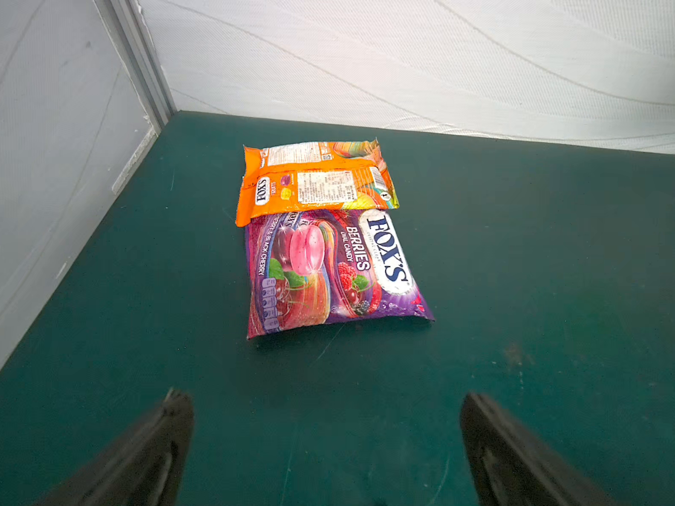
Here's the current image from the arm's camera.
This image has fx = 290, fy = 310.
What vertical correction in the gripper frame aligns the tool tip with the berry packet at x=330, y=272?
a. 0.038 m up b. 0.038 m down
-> b
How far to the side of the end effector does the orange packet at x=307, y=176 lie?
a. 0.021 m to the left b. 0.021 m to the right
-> a
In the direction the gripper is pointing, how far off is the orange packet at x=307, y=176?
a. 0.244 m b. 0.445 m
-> a
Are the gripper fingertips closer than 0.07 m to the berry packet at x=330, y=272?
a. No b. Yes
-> a
